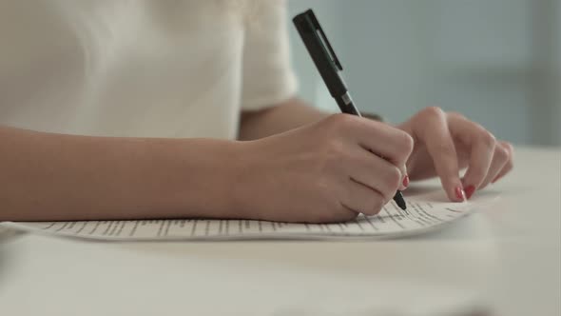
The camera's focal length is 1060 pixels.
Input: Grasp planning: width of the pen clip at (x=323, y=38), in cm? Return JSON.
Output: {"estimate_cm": 0.3}
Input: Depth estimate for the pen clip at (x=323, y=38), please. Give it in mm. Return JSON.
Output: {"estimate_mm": 637}
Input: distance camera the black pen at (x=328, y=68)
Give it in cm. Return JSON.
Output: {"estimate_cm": 63.2}
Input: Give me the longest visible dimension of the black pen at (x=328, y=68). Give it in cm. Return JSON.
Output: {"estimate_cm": 13.0}
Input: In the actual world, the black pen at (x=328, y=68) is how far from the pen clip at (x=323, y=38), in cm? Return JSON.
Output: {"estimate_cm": 1.9}
